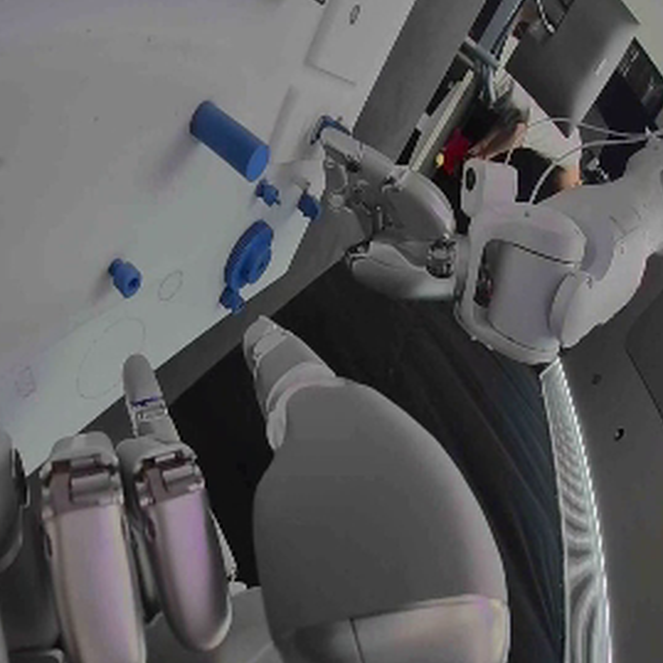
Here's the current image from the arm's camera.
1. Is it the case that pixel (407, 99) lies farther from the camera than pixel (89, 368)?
yes
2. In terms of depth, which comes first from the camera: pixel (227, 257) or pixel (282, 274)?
pixel (227, 257)
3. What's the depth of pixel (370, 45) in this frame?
27.2 centimetres
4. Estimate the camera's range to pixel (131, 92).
10.0 centimetres
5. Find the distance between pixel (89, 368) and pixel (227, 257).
14.2 centimetres
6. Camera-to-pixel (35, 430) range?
14.9 centimetres
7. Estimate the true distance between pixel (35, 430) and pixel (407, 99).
60.2 centimetres
